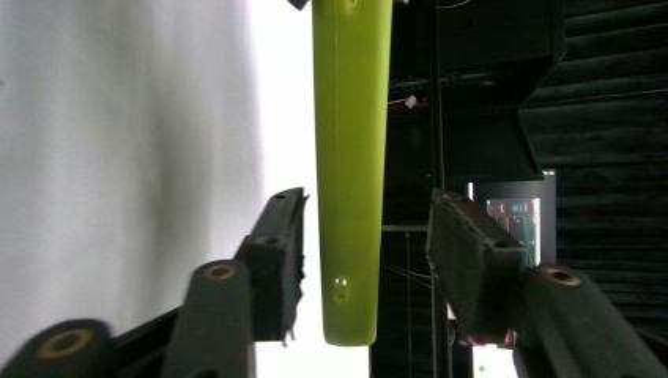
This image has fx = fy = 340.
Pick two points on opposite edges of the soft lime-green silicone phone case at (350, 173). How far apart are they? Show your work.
Real span ≈ 1.6 cm
Opposite edges: (319, 173), (383, 173)
Apparent span = 383 - 319 = 64 px
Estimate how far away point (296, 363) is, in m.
0.233
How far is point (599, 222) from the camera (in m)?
1.843
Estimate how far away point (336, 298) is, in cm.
9.7
